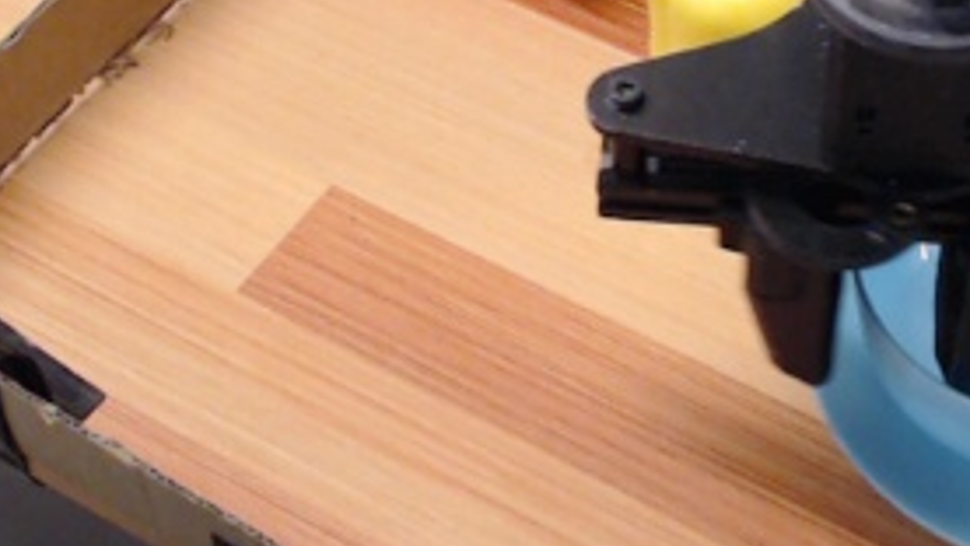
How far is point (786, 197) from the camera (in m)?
0.343
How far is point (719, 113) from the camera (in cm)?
33.6
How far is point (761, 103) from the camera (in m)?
0.337
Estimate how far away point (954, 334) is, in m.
0.377
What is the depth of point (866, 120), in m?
0.317
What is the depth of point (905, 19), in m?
0.291
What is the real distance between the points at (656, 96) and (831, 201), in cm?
3.5
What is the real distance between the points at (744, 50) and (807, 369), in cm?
6.5
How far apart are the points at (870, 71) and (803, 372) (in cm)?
8.7
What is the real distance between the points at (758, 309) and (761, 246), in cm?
2.0
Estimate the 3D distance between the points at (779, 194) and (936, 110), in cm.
4.0
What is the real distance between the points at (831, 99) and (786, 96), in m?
0.023
